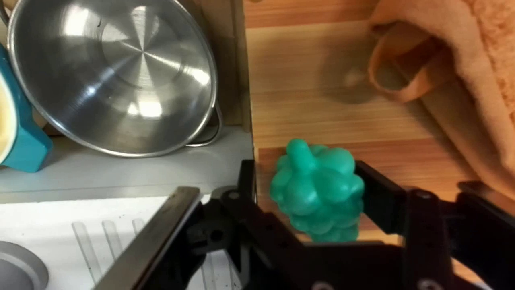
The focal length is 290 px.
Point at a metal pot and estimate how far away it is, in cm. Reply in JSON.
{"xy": [116, 80], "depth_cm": 21.8}
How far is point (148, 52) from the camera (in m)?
0.216
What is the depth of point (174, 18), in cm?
19.7
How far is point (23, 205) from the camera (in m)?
0.176
